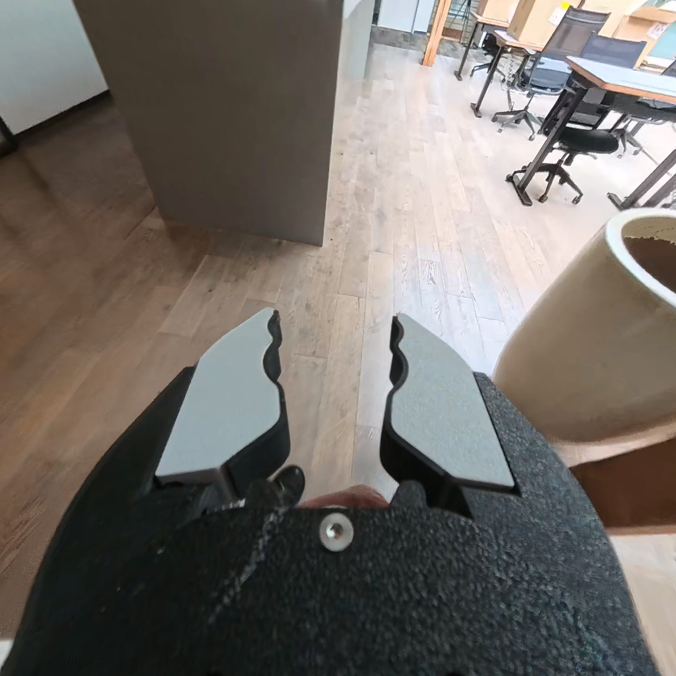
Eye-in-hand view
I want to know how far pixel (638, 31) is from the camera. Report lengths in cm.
321 centimeters
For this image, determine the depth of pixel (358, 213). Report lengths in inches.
86 inches
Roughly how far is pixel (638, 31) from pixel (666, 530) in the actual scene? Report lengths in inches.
210 inches
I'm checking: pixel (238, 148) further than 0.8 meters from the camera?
yes
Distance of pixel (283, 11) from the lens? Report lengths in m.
1.07 meters
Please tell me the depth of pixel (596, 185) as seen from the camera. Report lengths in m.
3.06 meters
